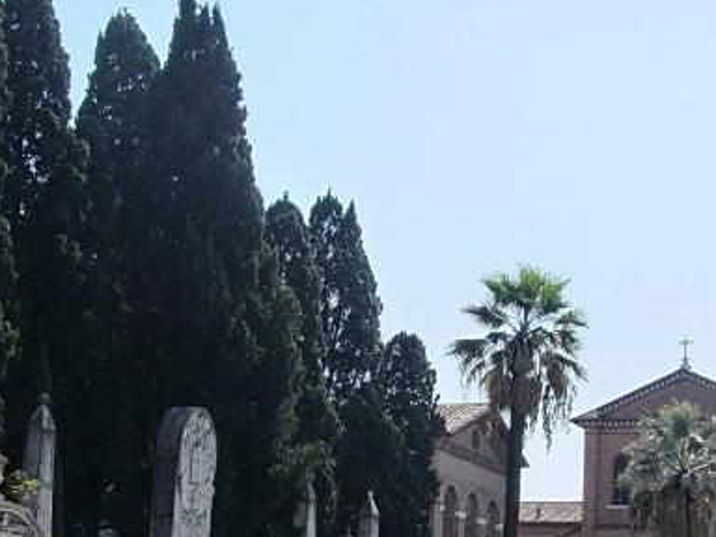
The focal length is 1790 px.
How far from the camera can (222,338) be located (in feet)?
123

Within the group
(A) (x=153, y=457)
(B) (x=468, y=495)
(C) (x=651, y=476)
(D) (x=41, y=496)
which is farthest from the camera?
(B) (x=468, y=495)

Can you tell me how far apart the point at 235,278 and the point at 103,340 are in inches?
125

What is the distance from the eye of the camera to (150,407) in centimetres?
3743

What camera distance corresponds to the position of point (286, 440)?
37.7 metres

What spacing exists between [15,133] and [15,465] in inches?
302

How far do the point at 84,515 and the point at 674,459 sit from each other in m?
25.4

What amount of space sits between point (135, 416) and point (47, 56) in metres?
8.53

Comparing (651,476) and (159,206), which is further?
(651,476)

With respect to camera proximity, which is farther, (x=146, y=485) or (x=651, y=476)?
(x=651, y=476)

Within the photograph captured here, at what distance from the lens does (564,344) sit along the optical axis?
1982 inches

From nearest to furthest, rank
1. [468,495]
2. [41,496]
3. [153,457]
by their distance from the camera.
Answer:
[41,496], [153,457], [468,495]

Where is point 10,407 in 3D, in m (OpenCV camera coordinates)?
(-6.69, 2.68, 34.69)

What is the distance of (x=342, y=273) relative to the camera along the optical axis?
51088 millimetres

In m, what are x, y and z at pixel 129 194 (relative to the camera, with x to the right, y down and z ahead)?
(-4.95, -1.59, 39.30)

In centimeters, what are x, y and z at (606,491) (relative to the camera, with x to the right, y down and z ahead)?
(1112, 995, 7900)

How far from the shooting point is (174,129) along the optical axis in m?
39.2

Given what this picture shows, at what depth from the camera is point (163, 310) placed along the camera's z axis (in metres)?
37.7

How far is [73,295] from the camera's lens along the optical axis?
123 feet

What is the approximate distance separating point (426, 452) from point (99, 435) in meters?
16.9

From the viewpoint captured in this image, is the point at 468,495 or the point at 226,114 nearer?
the point at 226,114

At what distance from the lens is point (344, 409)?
48.8 meters

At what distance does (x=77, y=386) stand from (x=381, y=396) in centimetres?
1448
